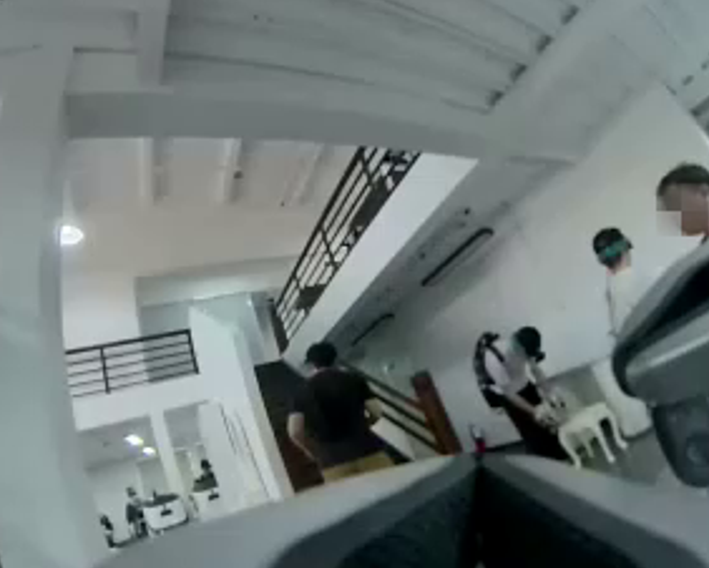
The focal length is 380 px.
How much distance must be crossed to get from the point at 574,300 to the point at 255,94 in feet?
10.987

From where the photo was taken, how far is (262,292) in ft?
26.940

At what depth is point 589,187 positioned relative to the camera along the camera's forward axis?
306.8 centimetres

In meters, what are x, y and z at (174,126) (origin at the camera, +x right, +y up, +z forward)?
(-0.807, 0.667, 1.583)

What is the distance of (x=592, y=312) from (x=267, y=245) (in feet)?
21.064

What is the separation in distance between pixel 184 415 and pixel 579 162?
6.941 metres

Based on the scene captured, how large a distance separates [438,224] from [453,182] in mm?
717

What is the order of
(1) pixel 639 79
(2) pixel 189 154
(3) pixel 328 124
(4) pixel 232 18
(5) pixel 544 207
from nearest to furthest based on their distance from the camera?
(4) pixel 232 18 < (3) pixel 328 124 < (1) pixel 639 79 < (5) pixel 544 207 < (2) pixel 189 154

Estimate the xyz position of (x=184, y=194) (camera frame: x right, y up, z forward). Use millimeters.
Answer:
(-3427, 1731, 7486)

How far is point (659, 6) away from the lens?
1680mm

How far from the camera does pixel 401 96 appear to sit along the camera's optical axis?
6.813ft

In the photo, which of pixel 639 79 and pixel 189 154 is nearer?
pixel 639 79

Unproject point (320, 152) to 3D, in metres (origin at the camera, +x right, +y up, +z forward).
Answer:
(-0.720, 2.557, 7.266)

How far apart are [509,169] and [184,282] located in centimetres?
651.4

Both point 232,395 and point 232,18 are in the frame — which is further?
point 232,395

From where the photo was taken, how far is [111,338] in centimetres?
629.7

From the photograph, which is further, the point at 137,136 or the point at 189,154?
the point at 189,154

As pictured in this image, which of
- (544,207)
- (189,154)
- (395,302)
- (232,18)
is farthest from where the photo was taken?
(189,154)

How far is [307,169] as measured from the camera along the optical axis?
7.625 meters

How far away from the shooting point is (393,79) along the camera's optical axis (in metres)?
1.996

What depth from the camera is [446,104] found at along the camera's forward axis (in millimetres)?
2252

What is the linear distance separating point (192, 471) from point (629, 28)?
7.985 meters

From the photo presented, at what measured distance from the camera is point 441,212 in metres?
3.278
